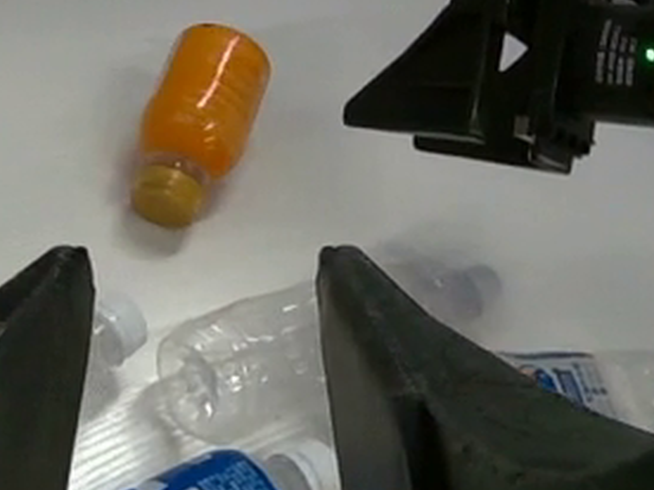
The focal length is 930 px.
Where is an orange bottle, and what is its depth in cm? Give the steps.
Location: (200, 112)
Endpoints: (162, 222), (230, 28)
Span in pixels = √((230 − 162)² + (222 − 28)²) = 206 px
Physical span ≈ 12.4 cm
Distance from the camera = focal length × physical span / span in pixels = 930 × 12.4 / 206 = 56.0 cm
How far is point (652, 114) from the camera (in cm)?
40.8
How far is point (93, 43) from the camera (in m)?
0.619
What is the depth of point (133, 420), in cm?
45.2
